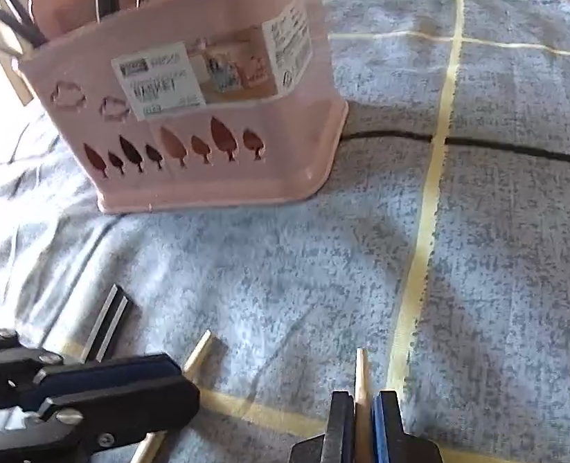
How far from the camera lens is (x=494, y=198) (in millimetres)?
169

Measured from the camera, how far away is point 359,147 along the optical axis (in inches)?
8.52

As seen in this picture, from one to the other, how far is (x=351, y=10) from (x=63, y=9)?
0.921 feet

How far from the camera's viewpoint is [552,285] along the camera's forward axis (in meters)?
0.131

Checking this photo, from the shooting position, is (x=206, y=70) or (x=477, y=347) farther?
(x=206, y=70)

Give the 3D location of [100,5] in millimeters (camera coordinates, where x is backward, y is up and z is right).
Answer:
(-150, 97, -81)

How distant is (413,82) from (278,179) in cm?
12.2

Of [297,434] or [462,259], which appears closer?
[297,434]

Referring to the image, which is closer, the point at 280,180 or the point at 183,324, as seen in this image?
the point at 183,324

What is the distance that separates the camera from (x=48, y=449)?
8.7 cm

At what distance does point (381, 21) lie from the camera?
1.141 ft

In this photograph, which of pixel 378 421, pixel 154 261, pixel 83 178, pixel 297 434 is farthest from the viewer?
pixel 83 178

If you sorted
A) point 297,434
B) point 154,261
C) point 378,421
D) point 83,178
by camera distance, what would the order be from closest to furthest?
point 378,421
point 297,434
point 154,261
point 83,178

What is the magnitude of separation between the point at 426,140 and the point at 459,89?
0.199ft

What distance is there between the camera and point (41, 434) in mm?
91

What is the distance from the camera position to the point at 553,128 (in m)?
0.195

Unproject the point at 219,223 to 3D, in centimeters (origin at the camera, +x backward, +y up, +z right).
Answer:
(-20.4, 0.4, -3.1)

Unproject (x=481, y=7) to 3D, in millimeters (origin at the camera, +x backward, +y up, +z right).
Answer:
(-341, 225, 175)

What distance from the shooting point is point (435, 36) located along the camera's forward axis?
306 millimetres

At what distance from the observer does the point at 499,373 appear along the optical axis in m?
0.117

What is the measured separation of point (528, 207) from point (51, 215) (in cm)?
28.1

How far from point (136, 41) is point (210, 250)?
3.91 inches

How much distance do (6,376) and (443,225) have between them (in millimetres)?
175
